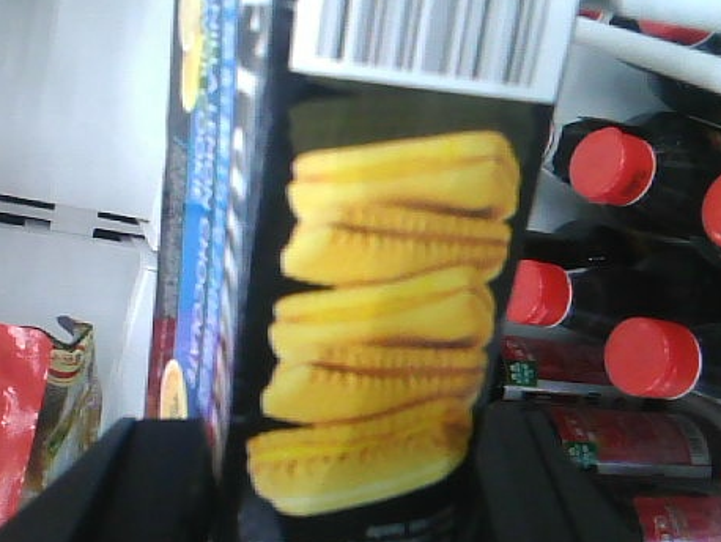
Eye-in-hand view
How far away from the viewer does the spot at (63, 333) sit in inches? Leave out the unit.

14.1

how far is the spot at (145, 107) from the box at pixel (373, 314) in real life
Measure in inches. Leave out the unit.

13.0

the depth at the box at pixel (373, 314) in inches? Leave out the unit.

3.2

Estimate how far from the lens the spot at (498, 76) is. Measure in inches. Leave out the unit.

3.1

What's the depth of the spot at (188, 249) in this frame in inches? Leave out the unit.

4.2

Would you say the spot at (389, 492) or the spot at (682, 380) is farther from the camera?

spot at (682, 380)

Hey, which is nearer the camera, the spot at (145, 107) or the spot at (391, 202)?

spot at (391, 202)

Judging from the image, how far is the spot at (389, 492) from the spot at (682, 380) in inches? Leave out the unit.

9.3

